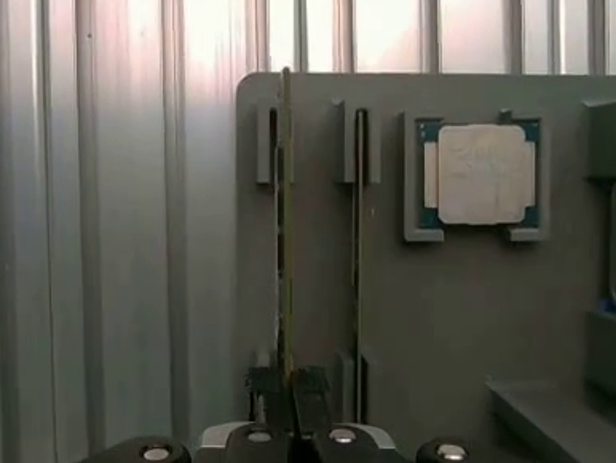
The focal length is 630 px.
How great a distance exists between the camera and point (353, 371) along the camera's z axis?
0.28 meters

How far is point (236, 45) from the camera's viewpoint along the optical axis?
0.929ft

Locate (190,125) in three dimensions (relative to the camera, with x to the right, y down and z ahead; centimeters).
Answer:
(-5.4, -4.9, 28.3)

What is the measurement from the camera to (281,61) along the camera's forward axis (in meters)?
0.29

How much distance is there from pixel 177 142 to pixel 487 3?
0.16 meters

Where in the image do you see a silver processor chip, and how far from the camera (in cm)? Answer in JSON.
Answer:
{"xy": [476, 176], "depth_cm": 27.7}

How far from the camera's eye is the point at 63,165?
10.98 inches

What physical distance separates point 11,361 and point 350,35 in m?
0.22

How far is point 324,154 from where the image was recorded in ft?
0.93

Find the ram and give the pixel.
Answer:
[288, 214]

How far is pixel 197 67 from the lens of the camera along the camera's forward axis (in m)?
0.28

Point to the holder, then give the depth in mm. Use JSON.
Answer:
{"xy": [447, 328], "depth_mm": 294}

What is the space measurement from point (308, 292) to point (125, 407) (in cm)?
10.0

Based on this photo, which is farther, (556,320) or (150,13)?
(556,320)

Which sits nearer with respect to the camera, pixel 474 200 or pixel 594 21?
pixel 474 200

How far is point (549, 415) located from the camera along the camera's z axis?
0.873ft

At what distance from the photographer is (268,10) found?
11.20 inches

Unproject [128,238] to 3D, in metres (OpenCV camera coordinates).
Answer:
(-0.083, 0.003, 0.284)
